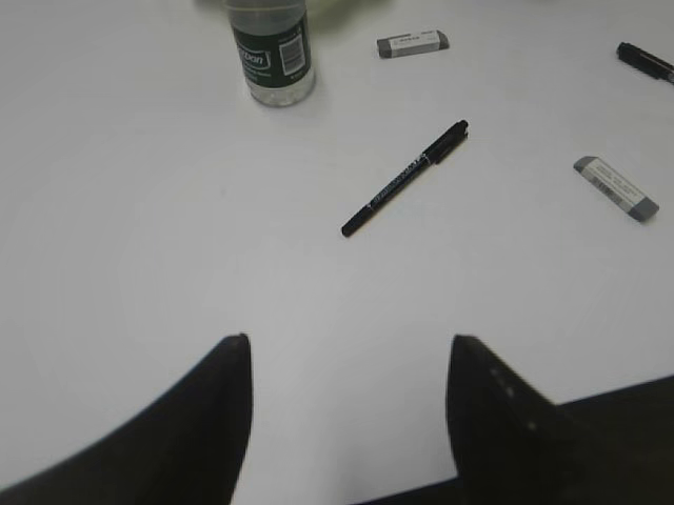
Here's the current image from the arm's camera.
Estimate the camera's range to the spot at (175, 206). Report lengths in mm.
396 millimeters, roughly.
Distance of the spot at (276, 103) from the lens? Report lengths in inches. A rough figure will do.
17 inches or so.
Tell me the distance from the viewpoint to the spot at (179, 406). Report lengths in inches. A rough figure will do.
Looks like 3 inches.
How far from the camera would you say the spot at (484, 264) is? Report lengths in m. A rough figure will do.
It's 0.36 meters away.
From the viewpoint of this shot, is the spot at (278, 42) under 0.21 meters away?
no
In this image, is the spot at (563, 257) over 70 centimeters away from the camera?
no
